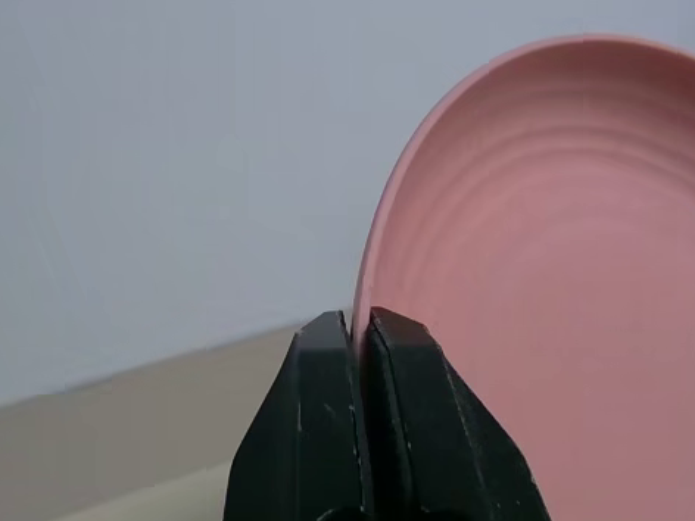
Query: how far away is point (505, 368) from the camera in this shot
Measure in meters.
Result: 0.131
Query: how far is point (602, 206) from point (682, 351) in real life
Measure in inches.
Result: 1.7
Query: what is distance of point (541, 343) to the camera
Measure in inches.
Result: 5.4
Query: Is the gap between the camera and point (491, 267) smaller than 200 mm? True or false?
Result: True
